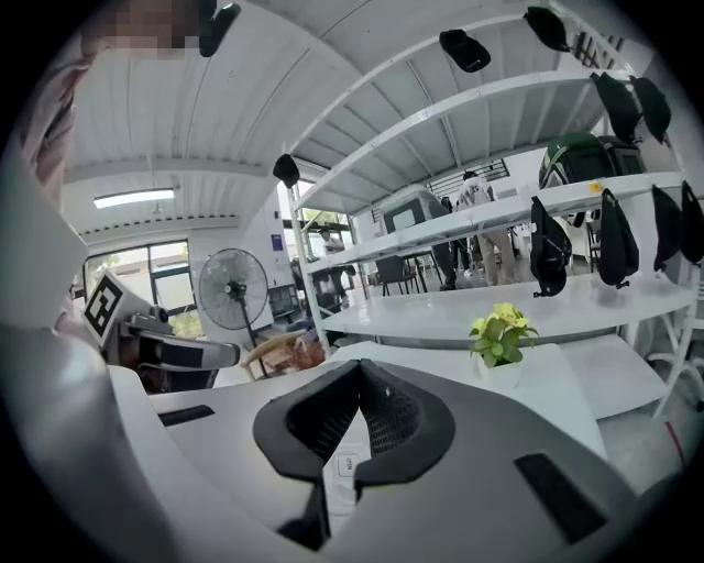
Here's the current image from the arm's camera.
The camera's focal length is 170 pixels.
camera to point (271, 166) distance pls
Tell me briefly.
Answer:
The z-distance from the camera to point (271, 166) is 2098 millimeters.
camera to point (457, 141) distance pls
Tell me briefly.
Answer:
The z-distance from the camera to point (457, 141) is 593 millimeters.
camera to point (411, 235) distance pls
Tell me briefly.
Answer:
The z-distance from the camera to point (411, 235) is 569 millimeters.
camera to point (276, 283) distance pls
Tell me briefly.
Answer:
The z-distance from the camera to point (276, 283) is 3921 millimeters.
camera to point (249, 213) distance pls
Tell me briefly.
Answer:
The z-distance from the camera to point (249, 213) is 3079 millimeters.
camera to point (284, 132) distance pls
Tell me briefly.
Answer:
The z-distance from the camera to point (284, 132) is 1597 millimeters.
